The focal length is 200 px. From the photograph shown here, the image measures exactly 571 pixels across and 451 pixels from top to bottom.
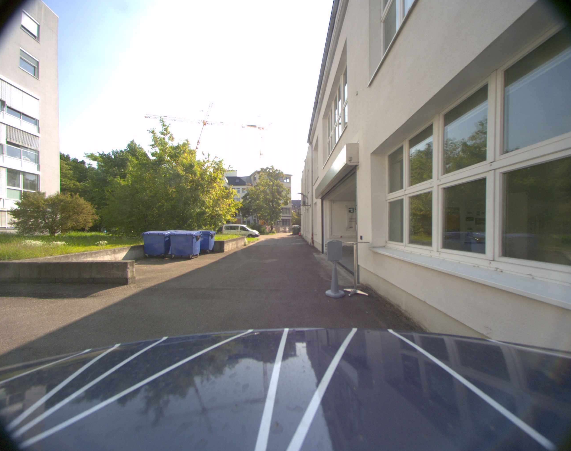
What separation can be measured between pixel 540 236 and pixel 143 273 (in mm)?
11343

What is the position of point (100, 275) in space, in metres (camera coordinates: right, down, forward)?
(-4.52, 1.22, 4.95)

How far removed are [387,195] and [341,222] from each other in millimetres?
7247

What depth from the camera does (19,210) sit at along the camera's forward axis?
12.8 m

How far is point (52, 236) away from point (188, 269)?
13.5 metres

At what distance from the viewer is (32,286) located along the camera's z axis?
5.00 m

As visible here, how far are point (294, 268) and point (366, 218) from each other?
14.7 ft

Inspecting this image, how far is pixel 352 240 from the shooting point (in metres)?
11.6

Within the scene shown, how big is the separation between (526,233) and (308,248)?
11535 mm

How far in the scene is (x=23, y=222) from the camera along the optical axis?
1317cm

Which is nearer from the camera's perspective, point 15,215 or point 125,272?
point 125,272

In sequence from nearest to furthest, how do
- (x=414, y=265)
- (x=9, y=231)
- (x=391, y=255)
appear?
1. (x=414, y=265)
2. (x=391, y=255)
3. (x=9, y=231)

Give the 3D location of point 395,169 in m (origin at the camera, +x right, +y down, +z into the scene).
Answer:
(2.38, -1.20, 4.34)

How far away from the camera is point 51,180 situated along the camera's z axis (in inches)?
690

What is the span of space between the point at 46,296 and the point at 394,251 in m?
7.79

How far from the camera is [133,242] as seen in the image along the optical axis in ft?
36.0

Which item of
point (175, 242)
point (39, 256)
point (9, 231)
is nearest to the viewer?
point (39, 256)

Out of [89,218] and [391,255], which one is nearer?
[391,255]

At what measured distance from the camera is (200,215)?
14458mm

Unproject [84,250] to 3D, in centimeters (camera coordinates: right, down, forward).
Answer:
(-847, 105, 858)

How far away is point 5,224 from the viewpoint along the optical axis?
567 inches

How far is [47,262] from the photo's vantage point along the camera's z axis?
615 cm

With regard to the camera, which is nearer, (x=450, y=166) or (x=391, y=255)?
(x=450, y=166)
